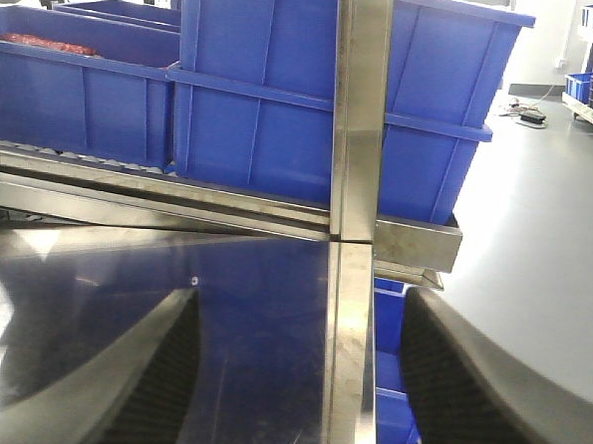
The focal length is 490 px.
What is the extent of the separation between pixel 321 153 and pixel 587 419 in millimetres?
698

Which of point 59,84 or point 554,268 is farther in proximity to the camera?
point 554,268

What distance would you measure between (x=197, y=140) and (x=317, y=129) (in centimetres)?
18.9

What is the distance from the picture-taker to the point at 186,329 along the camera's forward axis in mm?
108

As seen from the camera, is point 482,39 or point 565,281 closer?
point 482,39

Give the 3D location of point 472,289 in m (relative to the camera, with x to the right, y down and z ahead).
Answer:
(0.673, 0.256, 1.904)

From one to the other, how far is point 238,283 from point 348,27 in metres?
0.334

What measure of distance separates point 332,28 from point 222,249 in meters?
0.339

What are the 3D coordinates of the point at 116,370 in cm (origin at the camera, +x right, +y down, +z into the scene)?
(-2.9, 2.4, 8.1)

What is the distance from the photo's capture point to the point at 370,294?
1.925ft

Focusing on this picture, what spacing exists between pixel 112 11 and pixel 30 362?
0.989 meters

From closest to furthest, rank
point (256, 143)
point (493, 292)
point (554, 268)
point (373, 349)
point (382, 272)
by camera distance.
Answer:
point (373, 349)
point (256, 143)
point (382, 272)
point (493, 292)
point (554, 268)

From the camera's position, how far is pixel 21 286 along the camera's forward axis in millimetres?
587

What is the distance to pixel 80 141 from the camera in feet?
2.757

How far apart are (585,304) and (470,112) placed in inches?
59.80

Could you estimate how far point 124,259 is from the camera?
2.124ft

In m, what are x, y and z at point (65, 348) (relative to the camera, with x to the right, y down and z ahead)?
(-0.226, 0.124, 0.496)

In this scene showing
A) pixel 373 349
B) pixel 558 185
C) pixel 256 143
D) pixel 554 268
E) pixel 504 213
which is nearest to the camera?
pixel 373 349

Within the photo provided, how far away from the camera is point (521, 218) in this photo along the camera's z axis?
98.03 inches

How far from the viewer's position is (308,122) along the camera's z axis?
0.732 m

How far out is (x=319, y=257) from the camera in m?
0.664

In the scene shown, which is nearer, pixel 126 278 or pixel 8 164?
pixel 126 278

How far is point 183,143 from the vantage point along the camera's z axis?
2.548 feet
